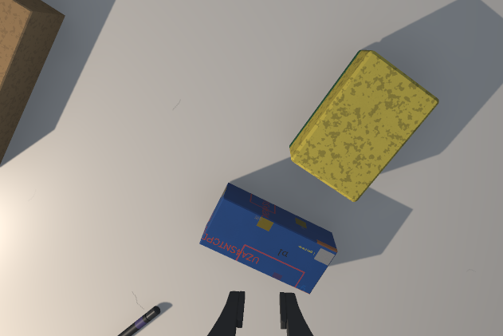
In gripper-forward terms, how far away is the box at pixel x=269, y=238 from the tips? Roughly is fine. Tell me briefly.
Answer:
Something like 119mm.
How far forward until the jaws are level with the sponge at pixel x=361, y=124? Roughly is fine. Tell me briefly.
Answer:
About 114mm along the axis.
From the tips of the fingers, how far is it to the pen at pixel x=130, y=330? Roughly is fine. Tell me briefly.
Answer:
I'd put it at 240mm.
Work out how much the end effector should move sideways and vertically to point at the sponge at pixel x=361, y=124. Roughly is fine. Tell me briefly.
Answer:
About 63mm right and 47mm up.
